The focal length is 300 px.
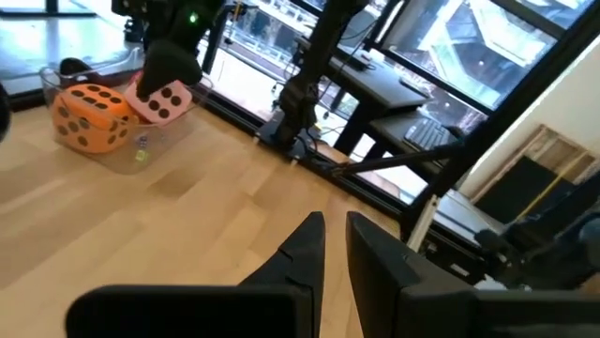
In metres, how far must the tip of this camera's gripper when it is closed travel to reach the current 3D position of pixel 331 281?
0.424

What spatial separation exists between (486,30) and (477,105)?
619mm

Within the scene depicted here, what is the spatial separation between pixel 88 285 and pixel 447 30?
2971mm

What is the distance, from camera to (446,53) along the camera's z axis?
103.63 inches

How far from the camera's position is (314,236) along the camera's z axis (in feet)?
0.276

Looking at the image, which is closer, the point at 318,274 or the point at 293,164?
the point at 318,274

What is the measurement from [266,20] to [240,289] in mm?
3311

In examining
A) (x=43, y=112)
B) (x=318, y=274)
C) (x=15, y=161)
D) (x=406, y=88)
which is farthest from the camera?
(x=406, y=88)

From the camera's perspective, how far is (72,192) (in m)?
0.403

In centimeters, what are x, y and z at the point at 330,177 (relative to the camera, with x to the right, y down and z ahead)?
(6.7, 1.3, 73.9)

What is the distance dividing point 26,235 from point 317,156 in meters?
0.565

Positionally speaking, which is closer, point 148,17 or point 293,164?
point 148,17

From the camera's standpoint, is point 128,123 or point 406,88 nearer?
point 128,123

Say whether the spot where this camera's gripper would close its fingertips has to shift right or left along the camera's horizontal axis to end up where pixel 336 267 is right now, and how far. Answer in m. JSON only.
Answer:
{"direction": "right", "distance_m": 0.048}

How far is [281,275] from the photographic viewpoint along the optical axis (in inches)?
2.48

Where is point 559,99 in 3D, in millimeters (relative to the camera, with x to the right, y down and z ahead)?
(1890, -533, 2211)

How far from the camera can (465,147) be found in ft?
2.097

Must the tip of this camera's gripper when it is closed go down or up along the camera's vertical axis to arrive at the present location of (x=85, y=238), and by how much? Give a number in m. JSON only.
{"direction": "down", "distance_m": 0.061}

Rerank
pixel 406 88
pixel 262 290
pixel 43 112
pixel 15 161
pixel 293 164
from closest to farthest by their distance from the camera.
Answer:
pixel 262 290 < pixel 15 161 < pixel 43 112 < pixel 293 164 < pixel 406 88

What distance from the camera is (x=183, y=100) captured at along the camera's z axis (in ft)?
1.676

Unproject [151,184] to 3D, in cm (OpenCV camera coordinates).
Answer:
(-23.9, 1.9, 47.7)

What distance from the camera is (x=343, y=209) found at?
0.673m

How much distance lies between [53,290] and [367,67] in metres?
1.202

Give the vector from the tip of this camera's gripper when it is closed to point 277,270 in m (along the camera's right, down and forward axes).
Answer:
(-0.015, 0.002, -0.045)

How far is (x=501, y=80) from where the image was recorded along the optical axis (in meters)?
2.639

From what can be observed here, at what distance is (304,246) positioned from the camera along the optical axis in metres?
0.078

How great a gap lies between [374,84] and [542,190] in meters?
2.204
